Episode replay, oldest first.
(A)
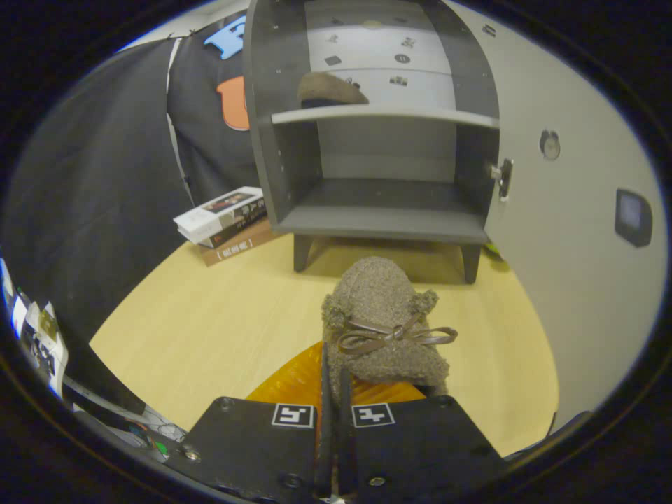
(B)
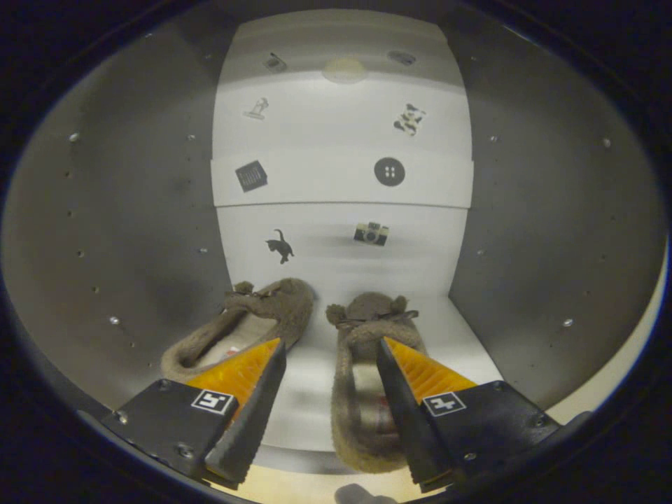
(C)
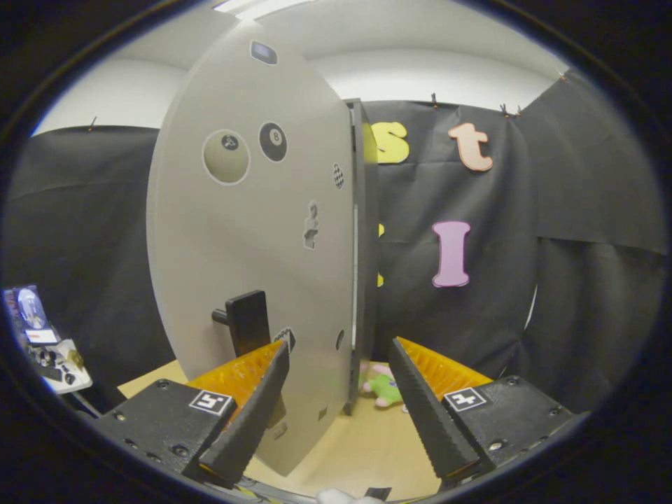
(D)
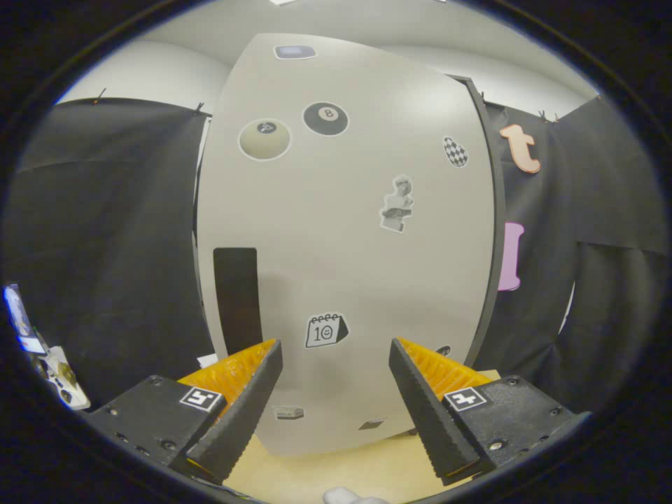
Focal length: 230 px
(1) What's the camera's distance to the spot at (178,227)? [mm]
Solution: 945 millimeters
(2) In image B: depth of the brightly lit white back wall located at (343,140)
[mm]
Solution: 251 millimeters
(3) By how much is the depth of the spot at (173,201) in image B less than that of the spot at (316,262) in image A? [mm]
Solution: 271 millimeters
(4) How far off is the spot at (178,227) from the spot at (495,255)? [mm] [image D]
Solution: 1224 millimeters
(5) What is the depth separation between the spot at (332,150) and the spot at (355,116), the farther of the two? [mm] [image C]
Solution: 70 millimeters
